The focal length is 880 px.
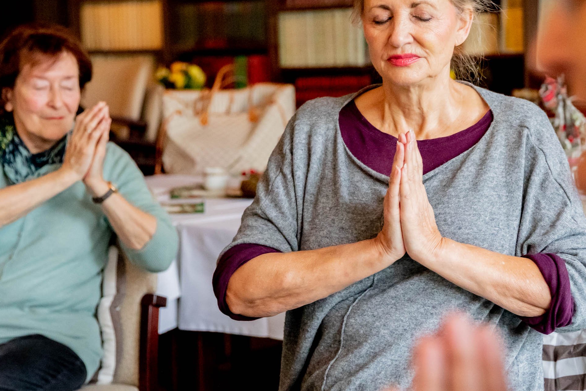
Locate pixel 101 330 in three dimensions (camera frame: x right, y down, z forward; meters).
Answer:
(-0.48, 0.34, 2.28)

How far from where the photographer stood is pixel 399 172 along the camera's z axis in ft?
4.47

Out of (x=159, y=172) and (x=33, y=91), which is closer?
(x=33, y=91)

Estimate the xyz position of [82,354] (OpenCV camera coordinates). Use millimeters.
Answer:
(-506, 385, 2182)

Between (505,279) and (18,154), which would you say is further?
(18,154)

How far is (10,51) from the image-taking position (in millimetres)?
2305

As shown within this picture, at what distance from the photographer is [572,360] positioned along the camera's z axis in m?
1.58

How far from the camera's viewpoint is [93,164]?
6.97 ft

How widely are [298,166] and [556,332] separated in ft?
1.85

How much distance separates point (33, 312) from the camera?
2.18 metres

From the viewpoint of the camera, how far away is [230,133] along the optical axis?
13.3 ft

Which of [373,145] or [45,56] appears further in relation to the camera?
[45,56]

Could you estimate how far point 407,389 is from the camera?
1.40 meters

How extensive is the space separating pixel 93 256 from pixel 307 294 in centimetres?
96

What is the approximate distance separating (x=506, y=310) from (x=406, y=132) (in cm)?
34

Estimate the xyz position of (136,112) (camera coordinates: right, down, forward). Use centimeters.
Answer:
(-95, -51, 552)

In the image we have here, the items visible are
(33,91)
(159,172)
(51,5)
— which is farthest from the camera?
(51,5)

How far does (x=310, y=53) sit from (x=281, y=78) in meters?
0.31

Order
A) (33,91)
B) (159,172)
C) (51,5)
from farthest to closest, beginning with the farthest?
(51,5), (159,172), (33,91)

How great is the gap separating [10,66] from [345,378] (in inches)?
52.1

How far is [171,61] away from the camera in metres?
6.06

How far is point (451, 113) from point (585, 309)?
428mm

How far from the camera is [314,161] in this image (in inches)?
62.4
